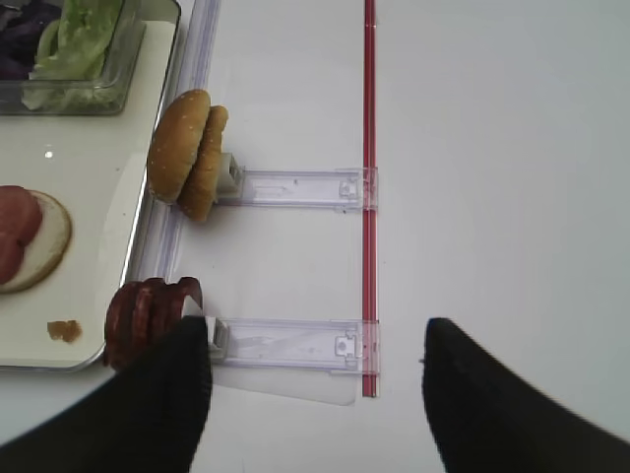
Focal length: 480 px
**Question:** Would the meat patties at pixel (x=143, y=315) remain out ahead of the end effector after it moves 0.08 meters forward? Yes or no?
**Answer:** yes

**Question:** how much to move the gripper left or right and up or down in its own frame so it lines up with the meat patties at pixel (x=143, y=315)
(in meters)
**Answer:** 0.110 meters left / 0.094 meters down

